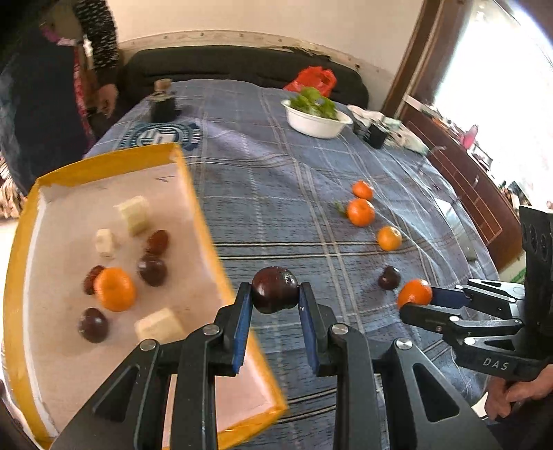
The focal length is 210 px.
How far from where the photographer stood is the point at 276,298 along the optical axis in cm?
11.0

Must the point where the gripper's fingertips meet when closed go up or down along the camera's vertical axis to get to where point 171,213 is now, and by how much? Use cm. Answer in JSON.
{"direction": "up", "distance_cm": 5.7}

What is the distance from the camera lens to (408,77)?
1102 mm

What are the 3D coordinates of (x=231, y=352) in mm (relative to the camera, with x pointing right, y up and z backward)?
(-17, -46, -71)

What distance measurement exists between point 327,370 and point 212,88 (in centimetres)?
67.5

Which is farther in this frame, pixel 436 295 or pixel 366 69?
pixel 366 69

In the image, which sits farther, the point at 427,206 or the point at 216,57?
the point at 216,57

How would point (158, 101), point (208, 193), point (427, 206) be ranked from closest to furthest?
1. point (208, 193)
2. point (158, 101)
3. point (427, 206)

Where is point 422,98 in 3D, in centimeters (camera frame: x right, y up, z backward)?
(105.4, 96.2, -102.0)

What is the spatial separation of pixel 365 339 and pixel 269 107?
0.552 meters

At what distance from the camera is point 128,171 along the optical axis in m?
0.233

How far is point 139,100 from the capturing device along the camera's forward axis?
40.95 inches

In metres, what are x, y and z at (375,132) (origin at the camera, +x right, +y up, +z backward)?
(0.251, 0.252, -0.449)

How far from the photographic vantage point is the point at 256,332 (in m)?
0.168

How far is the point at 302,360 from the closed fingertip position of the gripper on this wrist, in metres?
0.083

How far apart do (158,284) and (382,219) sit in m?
0.291

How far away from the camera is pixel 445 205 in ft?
1.261

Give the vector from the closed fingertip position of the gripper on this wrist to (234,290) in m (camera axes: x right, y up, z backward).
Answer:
(-0.038, -0.018, -0.056)

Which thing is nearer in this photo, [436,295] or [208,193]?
[436,295]

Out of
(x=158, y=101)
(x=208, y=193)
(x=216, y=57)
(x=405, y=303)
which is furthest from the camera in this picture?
(x=216, y=57)

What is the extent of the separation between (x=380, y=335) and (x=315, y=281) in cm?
9.2

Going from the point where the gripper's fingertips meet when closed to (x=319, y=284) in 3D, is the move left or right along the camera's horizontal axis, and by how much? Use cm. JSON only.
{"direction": "right", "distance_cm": 4.6}

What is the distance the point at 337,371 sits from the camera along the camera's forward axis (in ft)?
0.212

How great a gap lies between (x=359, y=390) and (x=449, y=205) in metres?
0.546

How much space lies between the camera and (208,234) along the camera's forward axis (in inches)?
6.61

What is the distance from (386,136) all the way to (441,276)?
0.373 metres

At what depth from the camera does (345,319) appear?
0.191 metres
